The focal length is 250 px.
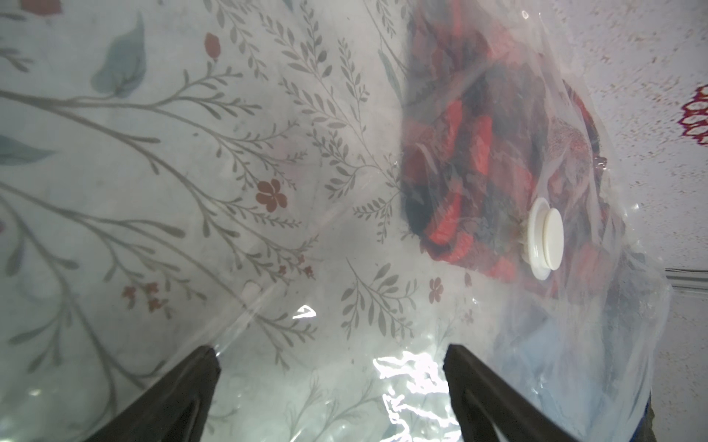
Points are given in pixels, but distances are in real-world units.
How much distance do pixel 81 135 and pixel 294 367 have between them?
11.5 cm

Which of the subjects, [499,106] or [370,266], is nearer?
[370,266]

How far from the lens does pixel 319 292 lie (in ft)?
0.399

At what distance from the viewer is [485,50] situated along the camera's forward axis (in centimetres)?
20.2

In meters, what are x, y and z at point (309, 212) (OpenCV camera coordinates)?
(-0.014, -0.003, 0.122)

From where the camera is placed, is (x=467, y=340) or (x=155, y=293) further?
(x=467, y=340)

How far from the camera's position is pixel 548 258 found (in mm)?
163

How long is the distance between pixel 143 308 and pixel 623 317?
53.8 centimetres

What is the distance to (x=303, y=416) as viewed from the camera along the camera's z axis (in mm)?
113

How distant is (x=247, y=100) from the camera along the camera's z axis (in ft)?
0.361

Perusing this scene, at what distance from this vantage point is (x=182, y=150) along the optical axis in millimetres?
96

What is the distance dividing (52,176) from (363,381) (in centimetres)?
14.9

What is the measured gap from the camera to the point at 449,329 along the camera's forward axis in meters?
0.166

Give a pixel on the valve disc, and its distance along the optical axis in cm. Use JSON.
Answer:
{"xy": [546, 237], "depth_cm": 16.1}

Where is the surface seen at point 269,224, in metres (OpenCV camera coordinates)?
(-0.030, 0.002, 0.112)

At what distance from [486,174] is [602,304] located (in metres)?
0.272

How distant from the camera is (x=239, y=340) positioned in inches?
4.00

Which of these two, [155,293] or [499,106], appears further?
[499,106]
